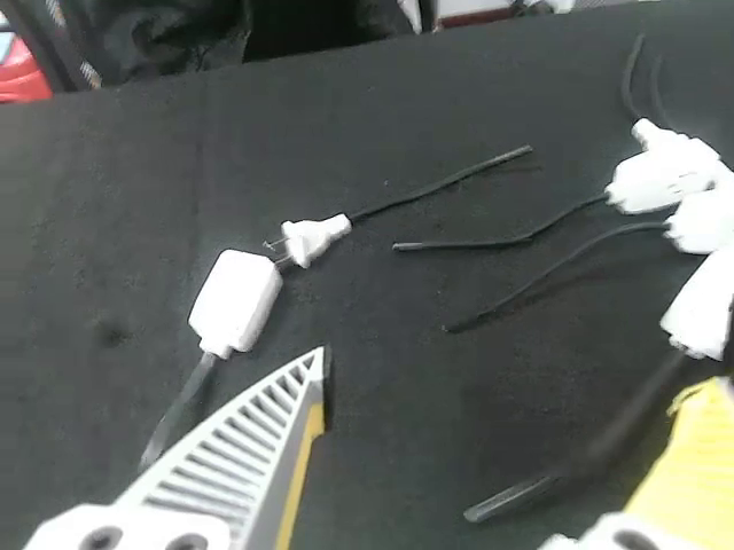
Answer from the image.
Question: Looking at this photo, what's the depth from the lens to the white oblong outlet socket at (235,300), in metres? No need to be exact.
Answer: Approximately 0.28 metres.

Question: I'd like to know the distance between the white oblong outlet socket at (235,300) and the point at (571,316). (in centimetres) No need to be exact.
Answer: Approximately 18 centimetres.

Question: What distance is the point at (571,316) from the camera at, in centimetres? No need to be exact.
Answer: Approximately 28 centimetres.

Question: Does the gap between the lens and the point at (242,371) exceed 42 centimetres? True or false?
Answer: False.

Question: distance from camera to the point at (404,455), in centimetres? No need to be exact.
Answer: Approximately 24 centimetres.

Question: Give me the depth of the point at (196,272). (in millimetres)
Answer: Approximately 320 millimetres.

